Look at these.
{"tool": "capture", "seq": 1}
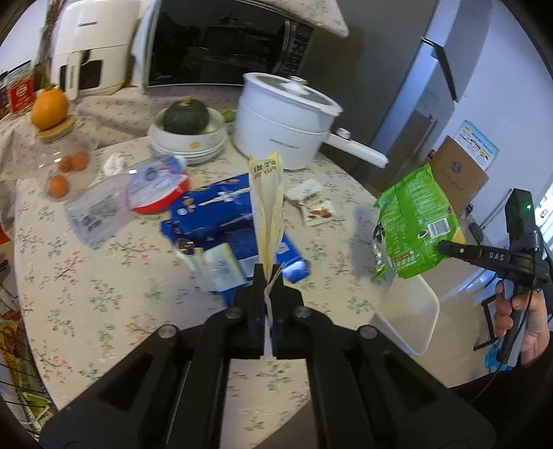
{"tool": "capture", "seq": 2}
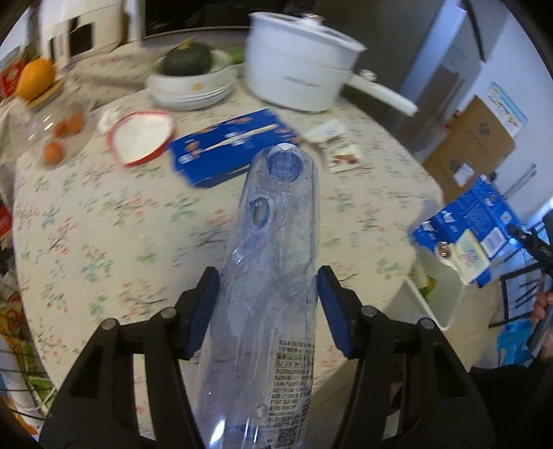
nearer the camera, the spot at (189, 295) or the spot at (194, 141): spot at (189, 295)
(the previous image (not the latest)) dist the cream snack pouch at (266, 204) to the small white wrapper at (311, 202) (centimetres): 28.3
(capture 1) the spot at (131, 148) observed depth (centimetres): 39.0
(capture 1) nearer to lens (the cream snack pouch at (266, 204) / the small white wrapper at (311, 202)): cream snack pouch
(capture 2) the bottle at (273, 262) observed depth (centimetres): 10.3
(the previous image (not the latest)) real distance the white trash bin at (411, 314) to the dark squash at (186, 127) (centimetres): 75.6
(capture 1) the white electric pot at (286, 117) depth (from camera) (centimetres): 38.0
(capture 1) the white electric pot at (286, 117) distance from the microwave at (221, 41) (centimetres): 26.8
